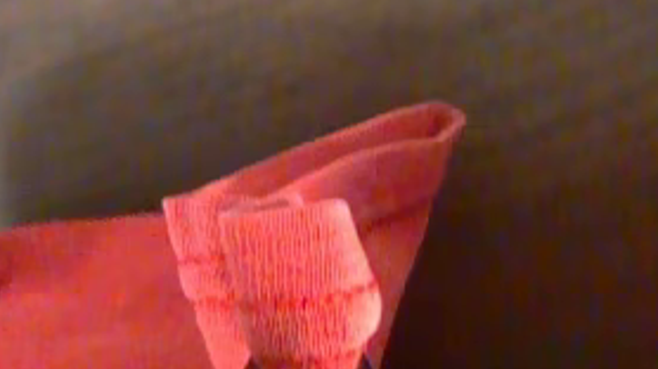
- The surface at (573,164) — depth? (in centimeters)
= 19.0
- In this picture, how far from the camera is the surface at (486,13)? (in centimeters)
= 18.2
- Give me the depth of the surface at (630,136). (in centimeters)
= 18.8
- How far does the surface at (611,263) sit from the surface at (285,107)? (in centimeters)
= 9.1
